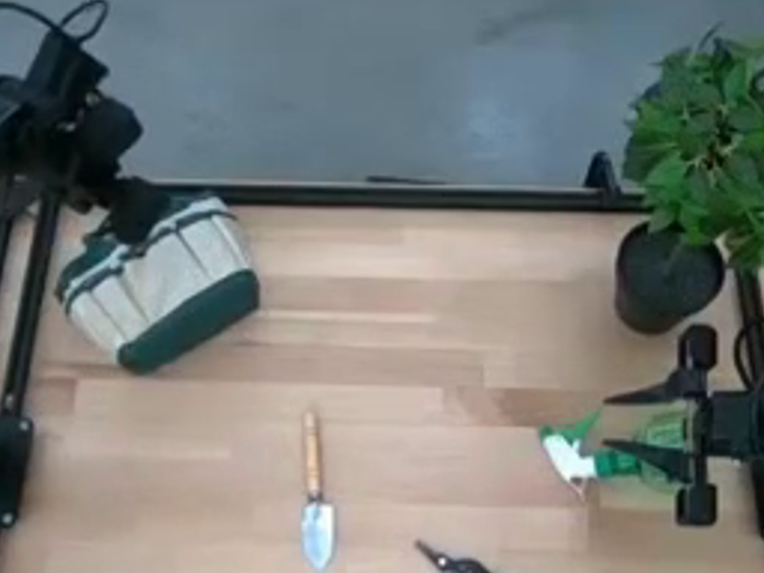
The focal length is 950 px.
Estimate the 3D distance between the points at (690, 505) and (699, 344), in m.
0.15
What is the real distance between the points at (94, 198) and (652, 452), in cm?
60.8
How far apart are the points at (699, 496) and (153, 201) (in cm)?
59.3
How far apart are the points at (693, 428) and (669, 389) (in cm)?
4.4
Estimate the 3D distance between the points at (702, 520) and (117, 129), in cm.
67.8
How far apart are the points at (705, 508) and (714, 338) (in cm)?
15.9
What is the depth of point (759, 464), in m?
0.82
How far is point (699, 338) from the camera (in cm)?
88.9
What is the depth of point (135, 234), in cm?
95.2
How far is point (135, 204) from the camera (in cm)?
95.6
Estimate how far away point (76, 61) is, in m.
0.89
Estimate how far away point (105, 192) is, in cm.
97.9
